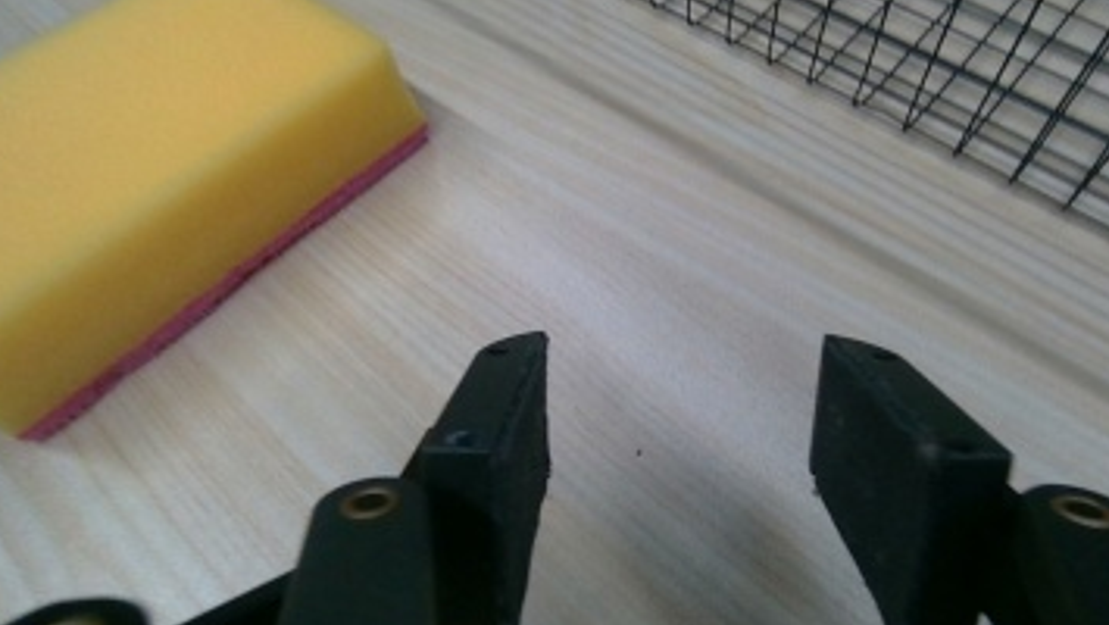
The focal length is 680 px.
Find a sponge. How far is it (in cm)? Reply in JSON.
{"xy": [185, 126], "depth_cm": 13.8}
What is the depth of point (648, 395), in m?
0.137
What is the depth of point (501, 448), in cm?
7.0
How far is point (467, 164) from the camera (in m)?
0.169
